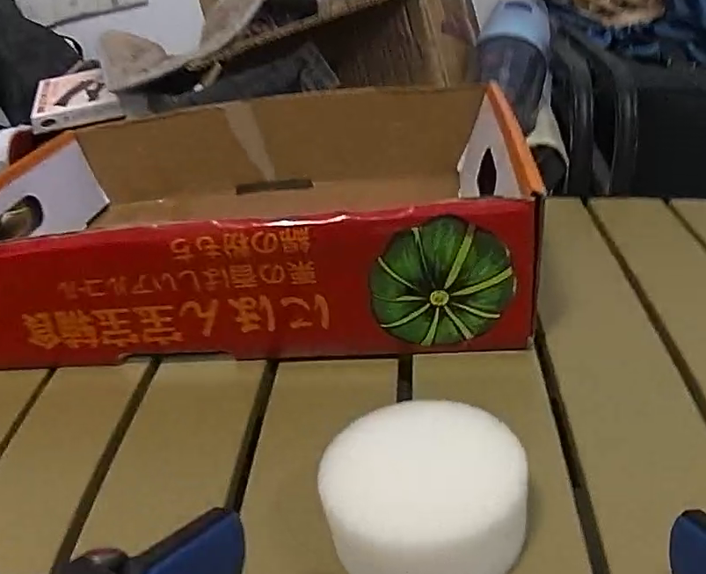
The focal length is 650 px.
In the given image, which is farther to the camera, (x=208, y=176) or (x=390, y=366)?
(x=208, y=176)

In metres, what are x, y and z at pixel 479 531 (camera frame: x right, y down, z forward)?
(0.032, 0.063, 0.158)

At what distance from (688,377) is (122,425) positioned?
0.24 meters

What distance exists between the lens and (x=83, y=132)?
48.3cm

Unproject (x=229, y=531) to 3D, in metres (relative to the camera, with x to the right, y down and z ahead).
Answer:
(-0.026, 0.047, 0.121)

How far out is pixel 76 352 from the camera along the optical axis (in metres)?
0.30

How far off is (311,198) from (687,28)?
0.56m

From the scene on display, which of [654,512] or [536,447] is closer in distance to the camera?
[654,512]

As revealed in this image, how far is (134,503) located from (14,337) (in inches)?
5.20

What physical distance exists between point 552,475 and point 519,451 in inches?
1.58

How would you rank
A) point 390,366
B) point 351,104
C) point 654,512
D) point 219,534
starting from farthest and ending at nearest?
point 351,104 > point 390,366 > point 654,512 > point 219,534

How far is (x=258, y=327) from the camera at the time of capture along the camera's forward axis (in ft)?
0.92

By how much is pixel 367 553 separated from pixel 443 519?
0.075 feet

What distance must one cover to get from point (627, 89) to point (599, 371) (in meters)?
0.25

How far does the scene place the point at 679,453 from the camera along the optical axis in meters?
0.21

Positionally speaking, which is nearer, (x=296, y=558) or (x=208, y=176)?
(x=296, y=558)

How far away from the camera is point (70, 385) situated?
293 mm

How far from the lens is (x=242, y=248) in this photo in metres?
0.26

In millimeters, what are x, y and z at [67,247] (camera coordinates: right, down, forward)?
(-126, -20, 268)

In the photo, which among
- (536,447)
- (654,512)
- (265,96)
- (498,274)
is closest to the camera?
(654,512)

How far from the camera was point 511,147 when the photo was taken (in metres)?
0.31

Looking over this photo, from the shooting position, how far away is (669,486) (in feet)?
0.64

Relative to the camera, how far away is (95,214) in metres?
0.50
